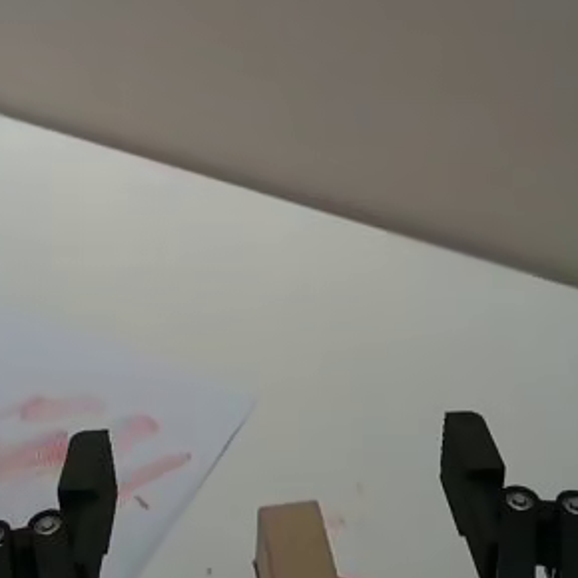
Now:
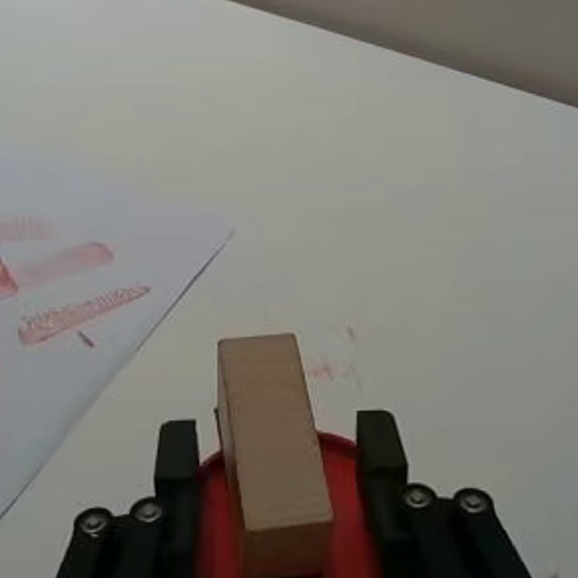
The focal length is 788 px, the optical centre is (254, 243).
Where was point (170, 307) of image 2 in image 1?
[208, 471]
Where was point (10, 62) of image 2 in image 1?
[59, 251]
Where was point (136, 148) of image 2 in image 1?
[171, 327]
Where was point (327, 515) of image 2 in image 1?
out of view
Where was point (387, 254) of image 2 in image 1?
[387, 417]
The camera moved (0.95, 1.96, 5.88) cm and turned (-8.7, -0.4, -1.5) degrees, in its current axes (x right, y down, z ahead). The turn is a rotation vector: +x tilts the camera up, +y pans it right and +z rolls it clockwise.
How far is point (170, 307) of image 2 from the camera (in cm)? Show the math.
Same point in image 1: (208, 471)
Lens distortion: small
Corrected for the turn = (208, 471) rotated by (8.7, 0.4, 1.5) degrees = (211, 345)
Parallax in x = 211 − 170 = 41 px
Pixels from centre = 211 − 254 = -43 px
Depth = (focal length × move right − pixels from centre × move ahead) / parallax = (788 × 0.95 − (-43) × 5.88) / 41 = (748.6 − (-252.84)) / 41 = 1001.44 / 41 = 24.4 cm
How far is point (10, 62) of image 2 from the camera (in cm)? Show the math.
Same point in image 1: (59, 251)
Lens distortion: small
Corrected for the turn = (59, 251) rotated by (8.7, 0.4, 1.5) degrees = (64, 126)
Parallax in y = 126 − 62 = 64 px
Pixels from centre = 126 − 243 = -117 px
Depth = (focal length × move down − pixels from centre × move ahead) / parallax = (788 × 1.96 − (-117) × 5.88) / 64 = (1544.48 − (-687.96)) / 64 = 2232.44 / 64 = 34.9 cm
